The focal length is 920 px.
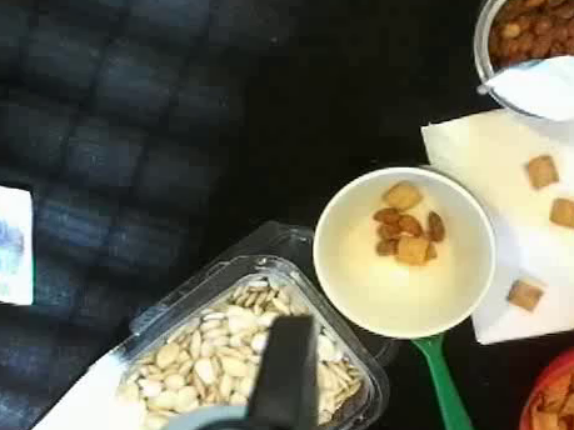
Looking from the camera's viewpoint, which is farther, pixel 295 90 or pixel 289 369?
pixel 295 90

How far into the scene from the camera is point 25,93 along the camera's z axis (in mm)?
653

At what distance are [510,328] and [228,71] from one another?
10.35 inches

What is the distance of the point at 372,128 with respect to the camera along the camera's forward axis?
611 mm

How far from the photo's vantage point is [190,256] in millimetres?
667

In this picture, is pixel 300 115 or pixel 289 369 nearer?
pixel 289 369

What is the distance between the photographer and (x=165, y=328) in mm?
672

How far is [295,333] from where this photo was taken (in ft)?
0.487

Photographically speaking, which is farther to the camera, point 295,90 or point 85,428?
point 85,428

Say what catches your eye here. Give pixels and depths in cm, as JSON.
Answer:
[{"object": "green spoon", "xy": [447, 403], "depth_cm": 65.0}, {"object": "cream bowl", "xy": [405, 299], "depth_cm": 61.5}]

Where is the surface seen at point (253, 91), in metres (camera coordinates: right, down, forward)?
(-0.021, -0.082, 0.621)

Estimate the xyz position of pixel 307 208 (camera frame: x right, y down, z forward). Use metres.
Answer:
(0.015, -0.005, 0.638)

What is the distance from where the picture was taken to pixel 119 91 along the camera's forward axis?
64.0 centimetres

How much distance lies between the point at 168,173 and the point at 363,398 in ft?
0.686

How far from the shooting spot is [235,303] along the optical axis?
63.0 cm

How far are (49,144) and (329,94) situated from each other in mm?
200

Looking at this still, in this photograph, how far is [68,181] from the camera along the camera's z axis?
0.667 meters
